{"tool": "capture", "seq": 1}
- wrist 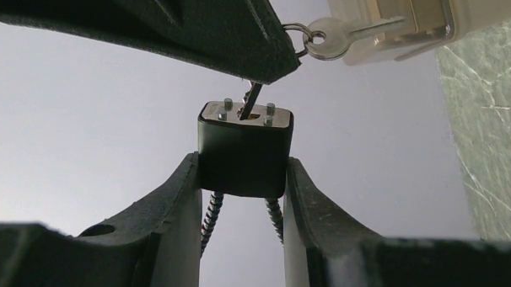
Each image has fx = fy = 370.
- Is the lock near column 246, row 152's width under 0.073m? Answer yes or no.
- yes
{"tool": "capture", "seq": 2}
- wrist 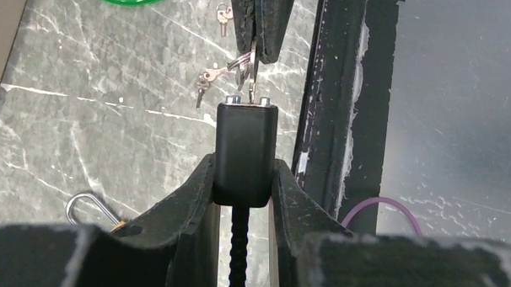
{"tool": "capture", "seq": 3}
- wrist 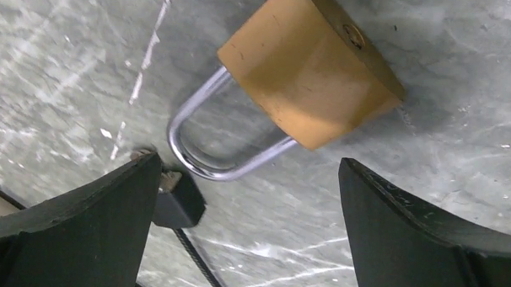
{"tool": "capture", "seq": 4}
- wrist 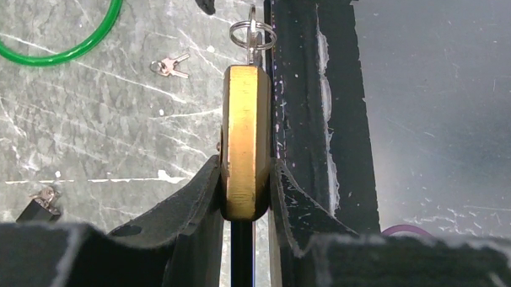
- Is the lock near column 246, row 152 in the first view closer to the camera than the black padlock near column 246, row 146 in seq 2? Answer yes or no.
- no
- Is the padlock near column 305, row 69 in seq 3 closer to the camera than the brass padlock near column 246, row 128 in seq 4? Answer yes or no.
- no
